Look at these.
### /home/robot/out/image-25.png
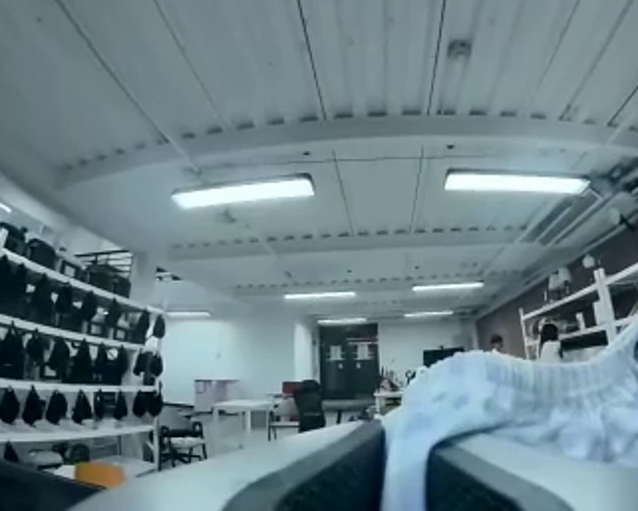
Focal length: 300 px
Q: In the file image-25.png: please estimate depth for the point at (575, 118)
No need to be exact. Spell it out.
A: Five feet.
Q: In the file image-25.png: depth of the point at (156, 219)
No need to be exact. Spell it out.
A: Twelve feet.
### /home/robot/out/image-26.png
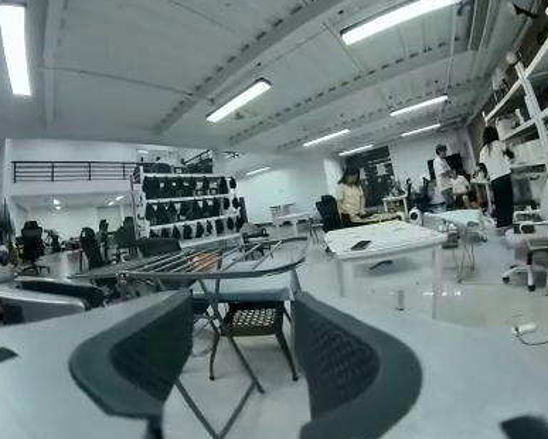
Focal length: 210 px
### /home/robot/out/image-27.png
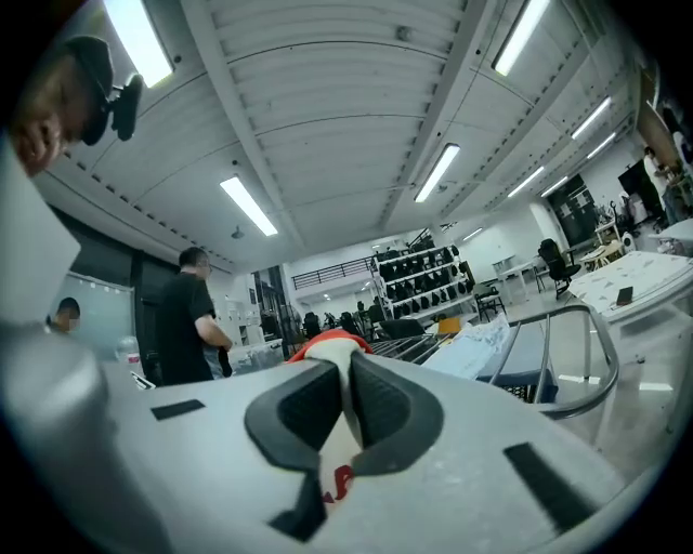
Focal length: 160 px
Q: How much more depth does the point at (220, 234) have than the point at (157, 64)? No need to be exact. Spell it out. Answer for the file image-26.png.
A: Eight feet.
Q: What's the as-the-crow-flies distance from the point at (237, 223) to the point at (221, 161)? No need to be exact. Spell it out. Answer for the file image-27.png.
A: Four feet.
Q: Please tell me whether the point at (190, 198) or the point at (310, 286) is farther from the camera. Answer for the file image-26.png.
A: The point at (190, 198).
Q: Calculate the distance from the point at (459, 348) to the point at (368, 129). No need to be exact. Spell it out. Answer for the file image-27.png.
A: Seven feet.
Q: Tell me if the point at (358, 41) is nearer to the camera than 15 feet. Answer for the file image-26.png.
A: Yes.
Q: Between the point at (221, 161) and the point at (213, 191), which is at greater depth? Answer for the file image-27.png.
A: The point at (213, 191).
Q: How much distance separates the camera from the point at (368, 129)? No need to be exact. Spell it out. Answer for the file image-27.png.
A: Five feet.
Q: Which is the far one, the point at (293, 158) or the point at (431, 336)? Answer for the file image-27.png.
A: The point at (293, 158).
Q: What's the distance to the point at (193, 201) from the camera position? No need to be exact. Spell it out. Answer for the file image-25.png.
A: Eight feet.
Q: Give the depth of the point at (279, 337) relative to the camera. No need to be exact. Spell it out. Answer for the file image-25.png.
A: Seventeen feet.
